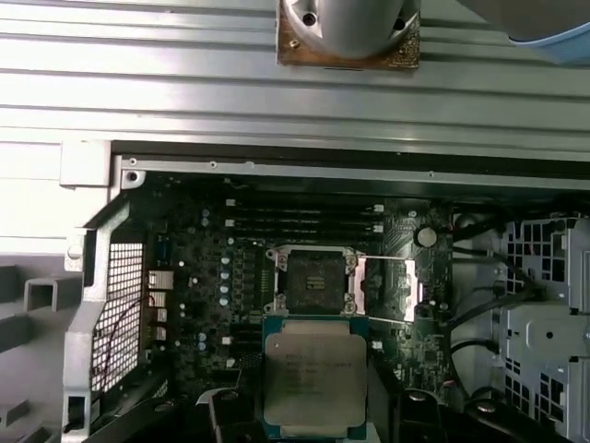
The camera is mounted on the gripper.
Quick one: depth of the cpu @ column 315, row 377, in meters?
0.150m or so.
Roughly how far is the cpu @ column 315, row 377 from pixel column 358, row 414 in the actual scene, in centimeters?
I'd say 2.4cm.
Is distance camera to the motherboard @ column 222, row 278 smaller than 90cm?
Yes
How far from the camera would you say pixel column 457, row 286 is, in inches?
The camera is 15.4in from pixel column 457, row 286.
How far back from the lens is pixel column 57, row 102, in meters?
0.396m.
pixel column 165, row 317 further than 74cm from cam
No
